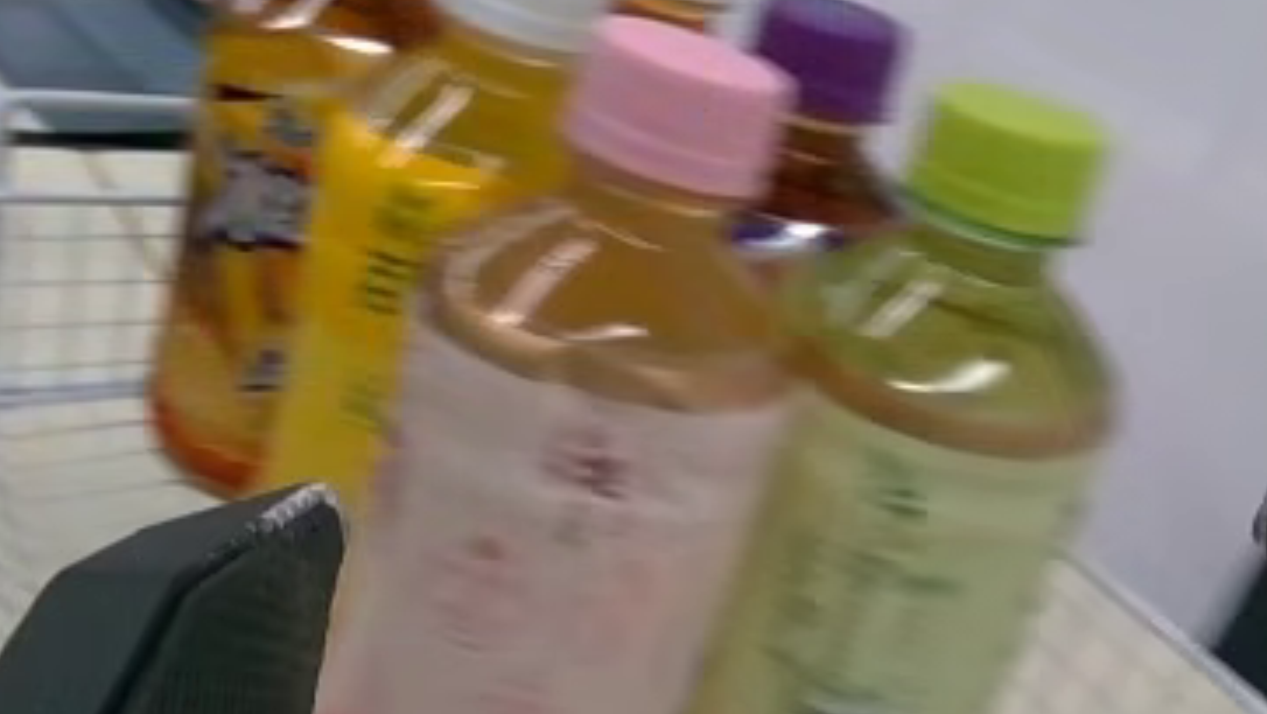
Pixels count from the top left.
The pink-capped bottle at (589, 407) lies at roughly 20 cm from the camera.
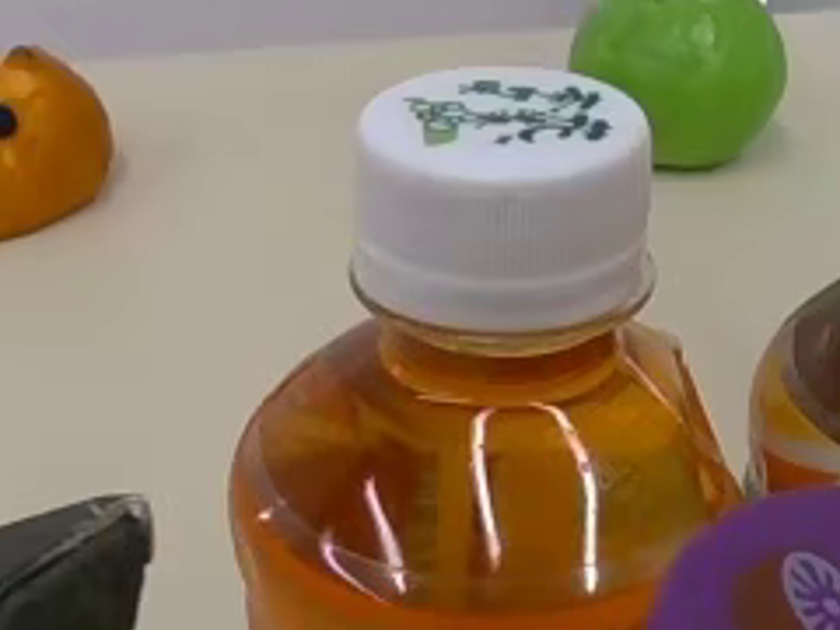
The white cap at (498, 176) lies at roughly 13 cm from the camera.
